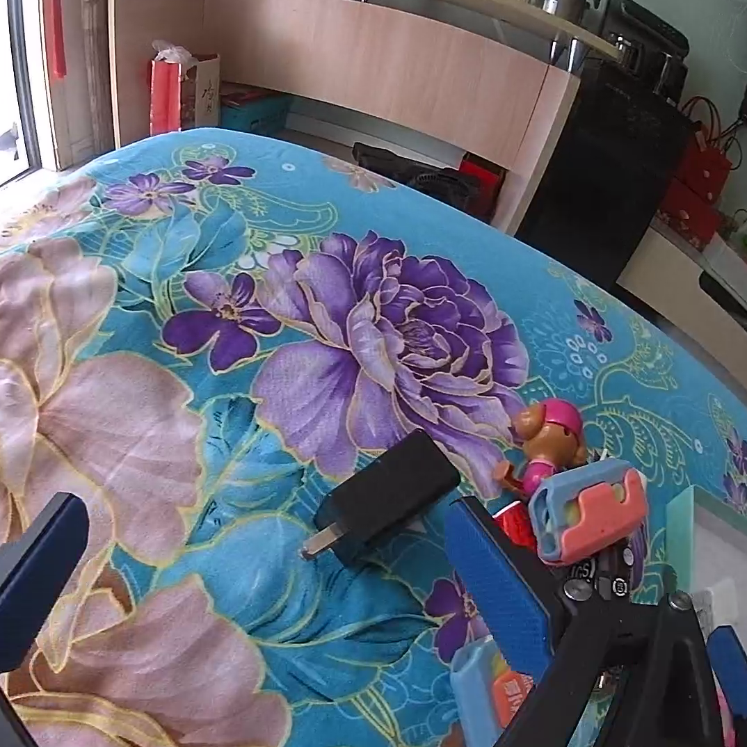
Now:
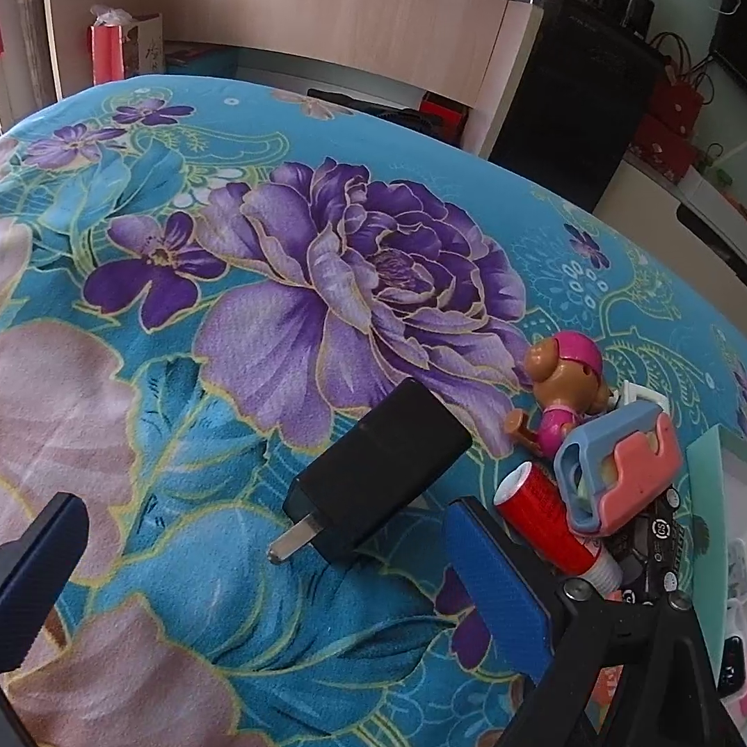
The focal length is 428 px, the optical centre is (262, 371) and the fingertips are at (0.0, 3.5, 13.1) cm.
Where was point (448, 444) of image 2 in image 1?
[443, 480]
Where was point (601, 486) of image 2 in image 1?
[563, 524]
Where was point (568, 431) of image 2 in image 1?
[544, 480]
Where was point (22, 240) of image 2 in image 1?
[108, 281]
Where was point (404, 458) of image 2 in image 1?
[408, 487]
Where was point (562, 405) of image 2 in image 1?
[544, 459]
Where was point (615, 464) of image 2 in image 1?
[579, 507]
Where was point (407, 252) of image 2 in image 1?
[430, 323]
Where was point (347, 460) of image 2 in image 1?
[365, 485]
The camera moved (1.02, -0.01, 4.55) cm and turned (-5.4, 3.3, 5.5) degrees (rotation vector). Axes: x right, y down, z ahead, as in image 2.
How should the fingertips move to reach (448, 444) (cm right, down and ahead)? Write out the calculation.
In image 1: (443, 480)
Lens distortion: too large to triangulate
Depth by eye ≈ 11.6 cm
Right of the camera ≈ 5.4 cm
Down from the camera ≈ 2.1 cm
From the fingertips = (right, down, depth) - fingertips = (5.4, 2.1, 11.6) - (0.0, 3.5, 13.1) = (5.4, -1.4, -1.5) cm
Between the fingers? no
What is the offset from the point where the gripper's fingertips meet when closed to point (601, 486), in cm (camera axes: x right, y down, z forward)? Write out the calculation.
In image 1: (563, 524)
Lens distortion: large, but it has little effect on this depth
Corrected for the turn = (563, 524) rotated by (5.4, -3.3, -5.5) degrees = (531, 449)
Shift in x = 531 - 601 = -70 px
Pixels from centre = 531 - 262 = 269 px
Depth = (focal length × move right - pixels from centre × move ahead) / shift = (428 × 1.02 - 269 × 4.55) / (-70) = (436.56 - 1223.95) / (-70) = -787.39 / (-70) = 11.2 cm
Right of the camera ≈ 12.0 cm
Down from the camera ≈ 4.1 cm
From the fingertips = (right, down, depth) - fingertips = (12.0, 4.1, 11.2) - (0.0, 3.5, 13.1) = (12.0, 0.6, -1.9) cm
Between the fingers? no
